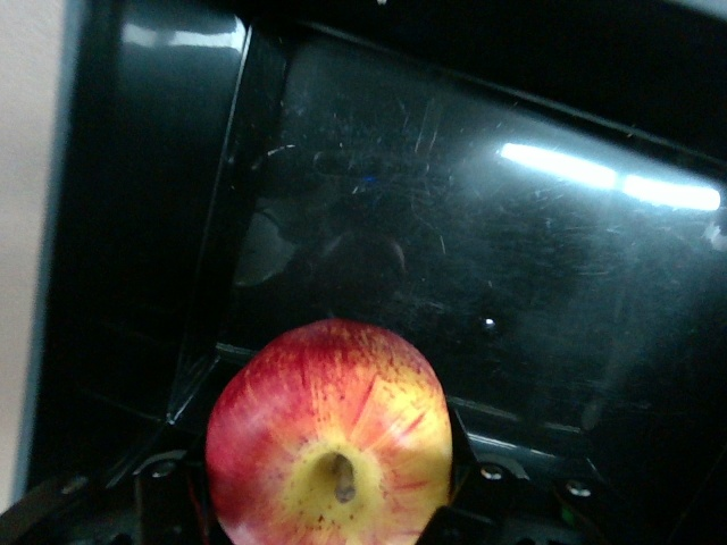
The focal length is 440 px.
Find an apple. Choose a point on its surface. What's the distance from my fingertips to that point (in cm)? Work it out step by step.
Where the fingertips would meet: pixel (339, 443), depth ~ 16.4 cm
Apple: pixel (329, 445), depth ~ 11.0 cm
Forward = object depth - fingertip depth = 11.0 - 16.4 = -5.4 cm
Right of the fingertips ~ 0.1 cm
Down from the fingertips ~ -2.0 cm
Total distance = sqrt(forward**2 + right**2 + down**2) = sqrt((-5.4)**2 + 0.1**2 + (-2.0)**2) = 5.8 cm
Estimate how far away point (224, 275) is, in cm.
22.4
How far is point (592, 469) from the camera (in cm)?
24.4
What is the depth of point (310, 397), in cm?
11.1
